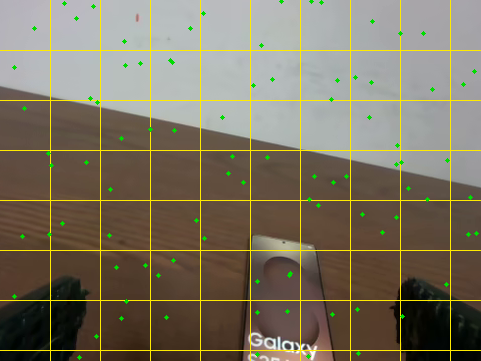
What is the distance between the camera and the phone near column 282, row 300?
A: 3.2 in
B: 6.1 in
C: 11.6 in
C
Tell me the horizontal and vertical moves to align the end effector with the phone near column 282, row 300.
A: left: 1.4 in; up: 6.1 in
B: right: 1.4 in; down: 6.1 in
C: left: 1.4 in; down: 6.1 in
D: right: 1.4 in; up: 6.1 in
B
